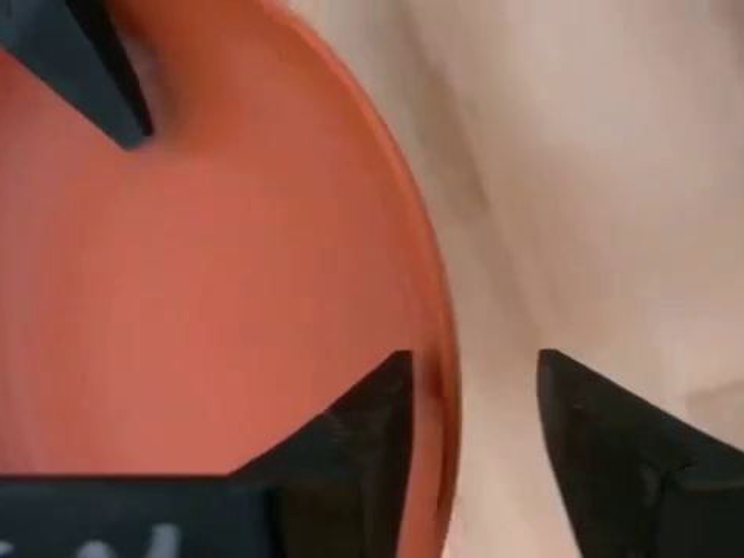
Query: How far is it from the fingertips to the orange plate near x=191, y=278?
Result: Looks like 101 mm.
